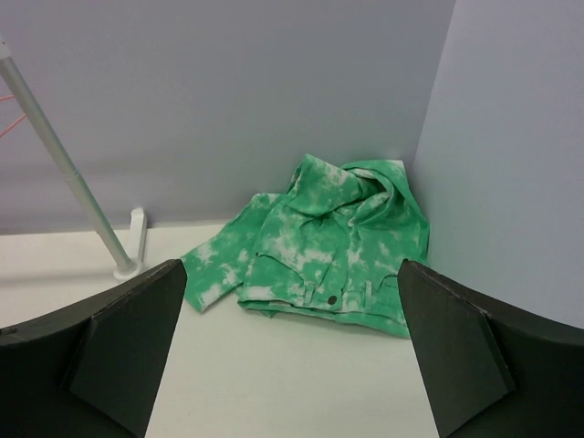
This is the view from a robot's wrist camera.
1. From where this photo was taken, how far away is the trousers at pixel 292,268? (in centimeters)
71.6 centimeters
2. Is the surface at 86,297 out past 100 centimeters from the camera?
nope
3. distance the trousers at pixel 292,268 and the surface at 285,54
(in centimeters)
39.4 centimeters
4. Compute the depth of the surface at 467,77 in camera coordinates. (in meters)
0.550 meters
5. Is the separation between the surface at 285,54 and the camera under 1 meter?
yep
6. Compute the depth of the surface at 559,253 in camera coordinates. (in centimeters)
38.8 centimeters
